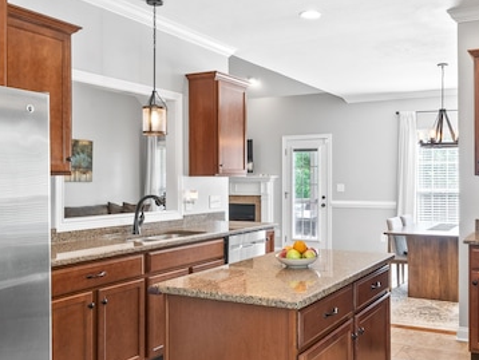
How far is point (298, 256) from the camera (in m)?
2.540
